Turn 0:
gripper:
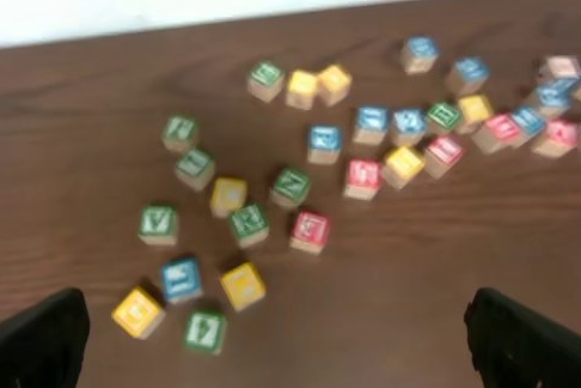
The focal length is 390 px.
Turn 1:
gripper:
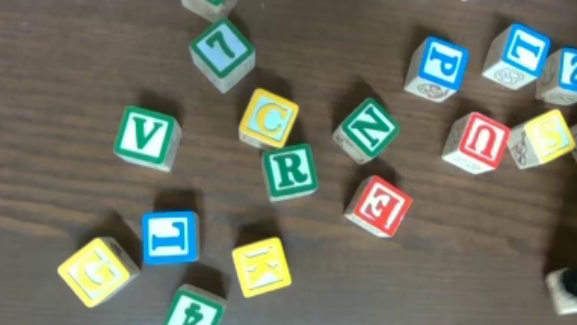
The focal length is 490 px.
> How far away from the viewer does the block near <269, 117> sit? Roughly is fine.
Depth: 31 centimetres.
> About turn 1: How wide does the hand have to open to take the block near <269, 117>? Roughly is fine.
Somewhere near 3 centimetres.
